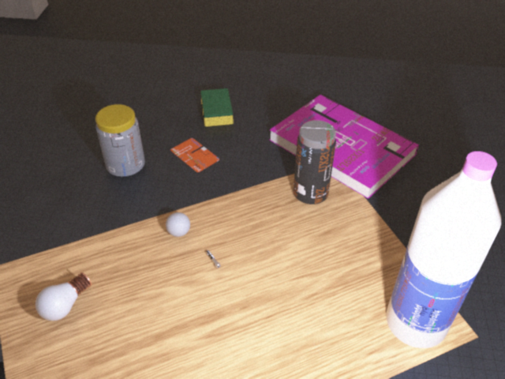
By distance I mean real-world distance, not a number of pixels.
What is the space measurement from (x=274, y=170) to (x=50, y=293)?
44.9cm

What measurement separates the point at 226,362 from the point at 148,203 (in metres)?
0.332

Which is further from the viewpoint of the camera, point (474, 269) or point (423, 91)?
point (423, 91)

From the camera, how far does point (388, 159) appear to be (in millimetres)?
995

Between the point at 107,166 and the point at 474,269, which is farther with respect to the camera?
the point at 107,166

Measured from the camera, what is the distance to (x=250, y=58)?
1.284 m

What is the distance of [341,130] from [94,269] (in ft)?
1.717

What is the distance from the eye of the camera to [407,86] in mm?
1204

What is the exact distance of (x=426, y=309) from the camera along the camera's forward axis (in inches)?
27.33

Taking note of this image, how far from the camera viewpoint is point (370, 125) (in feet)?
3.499

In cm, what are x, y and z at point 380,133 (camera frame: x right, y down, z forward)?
(24.7, -10.9, 104.9)

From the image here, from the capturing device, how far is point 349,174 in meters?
0.967

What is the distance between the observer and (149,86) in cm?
120.1

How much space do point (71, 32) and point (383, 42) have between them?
1.530 m

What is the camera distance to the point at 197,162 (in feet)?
3.366

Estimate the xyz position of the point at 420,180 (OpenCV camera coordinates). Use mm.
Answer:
(308, -17, 995)

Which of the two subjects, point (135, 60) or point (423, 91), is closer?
point (423, 91)
